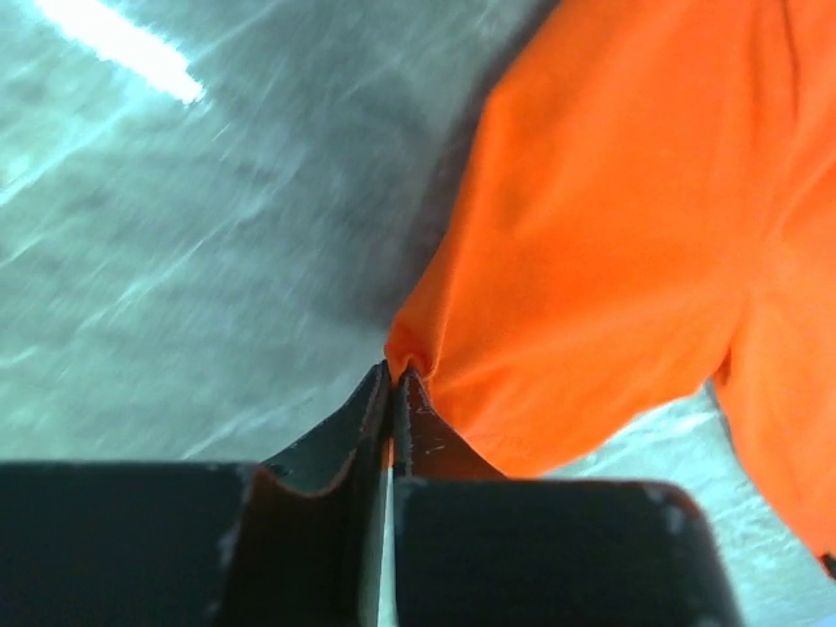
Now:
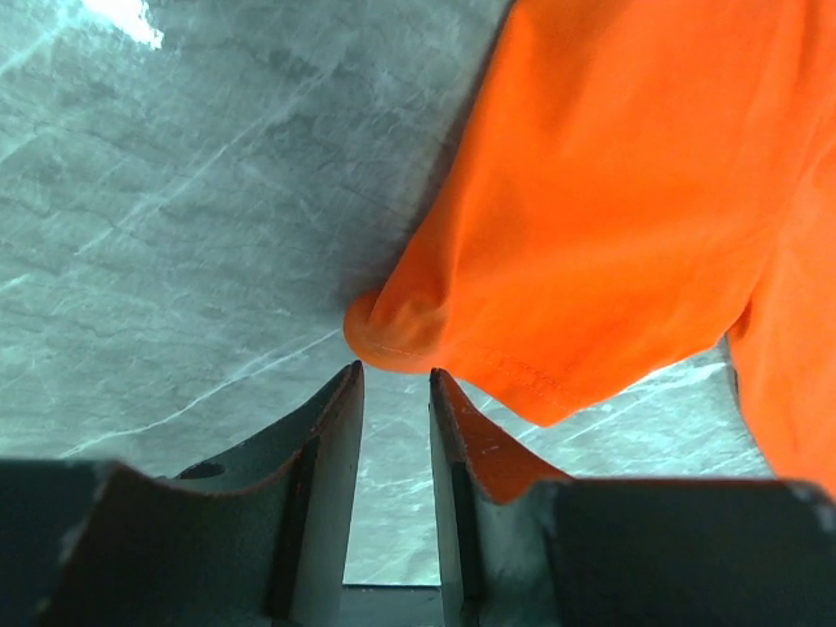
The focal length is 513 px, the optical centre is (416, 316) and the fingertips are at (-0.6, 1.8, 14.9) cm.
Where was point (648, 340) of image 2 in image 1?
[628, 397]
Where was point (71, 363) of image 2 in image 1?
[73, 423]
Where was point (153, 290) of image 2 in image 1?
[146, 358]
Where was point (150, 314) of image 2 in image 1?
[144, 379]
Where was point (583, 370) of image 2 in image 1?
[572, 434]
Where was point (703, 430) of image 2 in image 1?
[697, 479]
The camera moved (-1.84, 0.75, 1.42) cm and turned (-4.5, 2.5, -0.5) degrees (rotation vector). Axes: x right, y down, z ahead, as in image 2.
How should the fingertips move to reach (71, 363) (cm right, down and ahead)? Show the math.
In image 1: (73, 423)
Lens distortion: small
Corrected for the turn = (73, 423) rotated by (4.5, -2.5, 0.5) degrees = (44, 381)
Disparity in x = 44 − 71 = -27 px
Pixels from centre = 44 − 416 = -372 px
Depth = (focal length × move right − pixels from centre × move ahead) / disparity = (513 × (-1.84) − (-372) × 1.42) / (-27) = (-943.92 − (-528.24)) / (-27) = -415.68 / (-27) = 15.4 cm
Right of the camera = (x − centre x) × depth / focal length = (71 − 416) × 15.4 / 513 = -10.4 cm
Down from the camera = (y − centre y) × depth / focal length = (363 − 316) × 15.4 / 513 = 1.4 cm
From the fingertips = (right, down, depth) − fingertips = (-10.4, 1.4, 15.4) − (-0.6, 1.8, 14.9) = (-9.8, -0.4, 0.5) cm
Between the fingers? no
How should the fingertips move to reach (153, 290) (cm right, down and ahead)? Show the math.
In image 1: (146, 358)
Lens distortion: small
Corrected for the turn = (146, 358) rotated by (4.5, -2.5, 0.5) degrees = (117, 316)
Disparity in x = 117 − 153 = -36 px
Pixels from centre = 117 − 416 = -299 px
Depth = (focal length × move right − pixels from centre × move ahead) / disparity = (513 × (-1.84) − (-299) × 1.42) / (-36) = (-943.92 − (-424.58)) / (-36) = -519.34 / (-36) = 14.4 cm
Right of the camera = (x − centre x) × depth / focal length = (153 − 416) × 14.4 / 513 = -7.4 cm
Down from the camera = (y − centre y) × depth / focal length = (290 − 316) × 14.4 / 513 = -0.7 cm
From the fingertips = (right, down, depth) − fingertips = (-7.4, -0.7, 14.4) − (-0.6, 1.8, 14.9) = (-6.8, -2.5, -0.5) cm
Between the fingers? no
